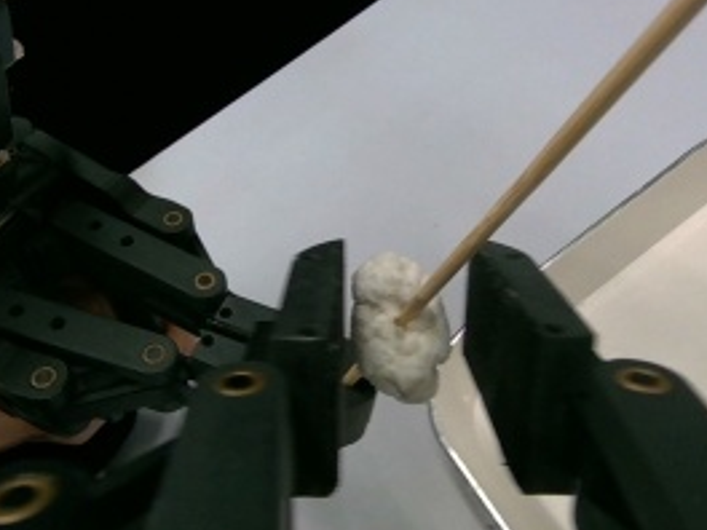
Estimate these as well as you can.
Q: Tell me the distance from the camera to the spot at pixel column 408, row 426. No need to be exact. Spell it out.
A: Eight inches
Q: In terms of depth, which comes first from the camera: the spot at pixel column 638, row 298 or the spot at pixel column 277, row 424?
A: The spot at pixel column 277, row 424
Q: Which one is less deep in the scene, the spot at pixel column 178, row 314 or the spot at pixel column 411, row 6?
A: The spot at pixel column 178, row 314
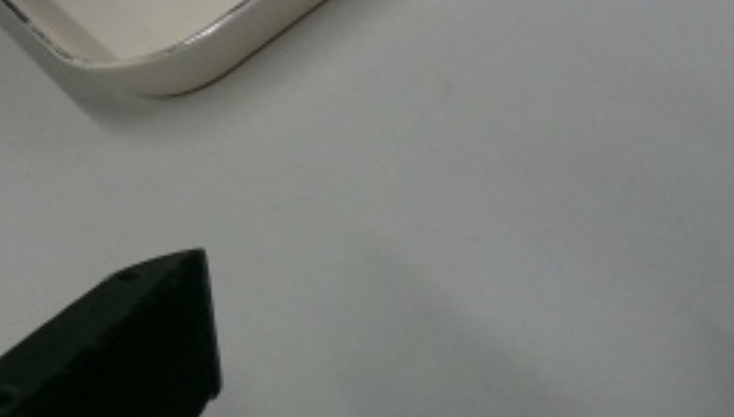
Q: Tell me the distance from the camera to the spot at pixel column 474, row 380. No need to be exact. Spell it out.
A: Five inches
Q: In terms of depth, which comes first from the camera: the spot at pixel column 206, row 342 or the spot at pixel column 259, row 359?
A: The spot at pixel column 206, row 342
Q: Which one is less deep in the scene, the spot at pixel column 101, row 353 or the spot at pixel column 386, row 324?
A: The spot at pixel column 101, row 353
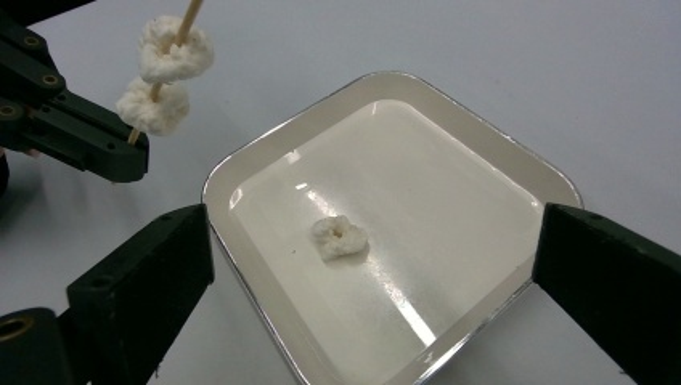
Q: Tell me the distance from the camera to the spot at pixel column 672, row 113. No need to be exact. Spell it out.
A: Eight inches
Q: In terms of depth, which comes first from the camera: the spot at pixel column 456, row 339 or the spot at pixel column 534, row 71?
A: The spot at pixel column 456, row 339
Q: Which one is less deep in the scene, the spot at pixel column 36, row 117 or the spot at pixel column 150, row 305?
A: The spot at pixel column 150, row 305
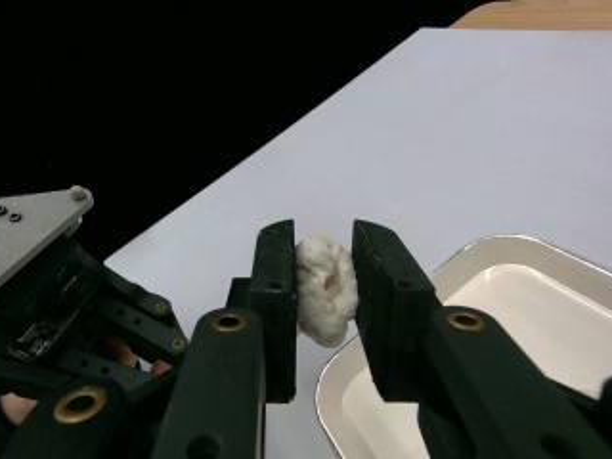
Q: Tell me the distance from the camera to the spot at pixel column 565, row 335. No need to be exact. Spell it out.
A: Eight inches
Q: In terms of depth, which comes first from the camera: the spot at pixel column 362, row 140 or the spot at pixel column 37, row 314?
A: The spot at pixel column 37, row 314
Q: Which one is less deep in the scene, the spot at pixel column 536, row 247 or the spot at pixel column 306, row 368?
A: The spot at pixel column 536, row 247
